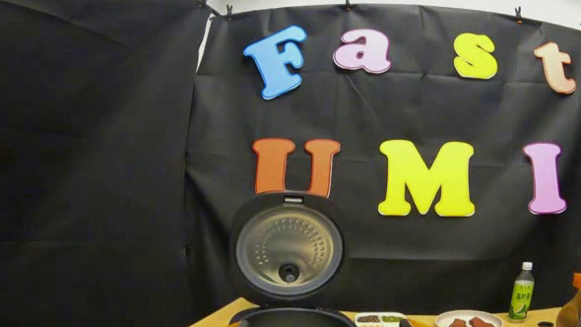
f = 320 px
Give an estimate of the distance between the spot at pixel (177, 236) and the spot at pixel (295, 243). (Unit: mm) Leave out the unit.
707

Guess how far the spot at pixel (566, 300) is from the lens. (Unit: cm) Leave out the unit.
67.5

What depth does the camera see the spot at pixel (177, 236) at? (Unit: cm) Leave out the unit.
105.7

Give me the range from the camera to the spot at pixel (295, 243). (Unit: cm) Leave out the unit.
50.6

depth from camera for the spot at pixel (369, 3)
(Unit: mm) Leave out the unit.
1195

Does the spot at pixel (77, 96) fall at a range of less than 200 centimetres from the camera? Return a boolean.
True

